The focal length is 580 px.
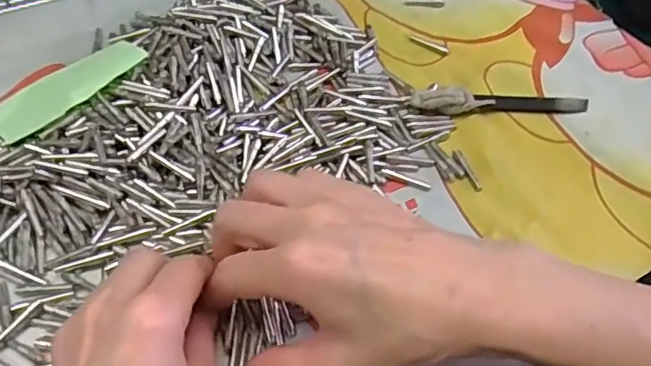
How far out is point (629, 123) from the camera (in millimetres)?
354

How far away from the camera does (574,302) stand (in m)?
0.215

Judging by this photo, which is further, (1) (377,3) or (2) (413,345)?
(1) (377,3)

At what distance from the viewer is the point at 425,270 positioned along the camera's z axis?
219 millimetres

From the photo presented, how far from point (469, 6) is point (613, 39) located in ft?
0.329

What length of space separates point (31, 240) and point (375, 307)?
0.193m

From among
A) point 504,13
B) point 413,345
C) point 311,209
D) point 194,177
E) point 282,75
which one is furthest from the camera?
point 504,13

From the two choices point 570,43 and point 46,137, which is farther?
point 570,43

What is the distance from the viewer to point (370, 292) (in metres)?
0.213

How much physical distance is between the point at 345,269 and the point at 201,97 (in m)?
0.181

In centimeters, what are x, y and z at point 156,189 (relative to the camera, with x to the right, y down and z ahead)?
(-9.2, 0.4, 31.6)

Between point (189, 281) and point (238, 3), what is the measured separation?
9.43 inches

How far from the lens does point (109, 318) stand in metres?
0.210

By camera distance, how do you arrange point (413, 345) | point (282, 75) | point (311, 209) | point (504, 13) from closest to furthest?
point (413, 345) < point (311, 209) < point (282, 75) < point (504, 13)

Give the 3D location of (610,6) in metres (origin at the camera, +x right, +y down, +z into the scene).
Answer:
(0.204, -0.127, 0.415)

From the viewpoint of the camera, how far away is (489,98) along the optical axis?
365 millimetres

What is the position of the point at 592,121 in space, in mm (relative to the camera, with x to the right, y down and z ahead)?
(164, -38, 356)

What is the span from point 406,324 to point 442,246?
0.036m

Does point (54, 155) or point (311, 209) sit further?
point (54, 155)

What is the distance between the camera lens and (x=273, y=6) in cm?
40.5

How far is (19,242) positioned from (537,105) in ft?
1.005

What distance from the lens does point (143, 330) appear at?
207 mm

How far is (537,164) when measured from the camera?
334 mm
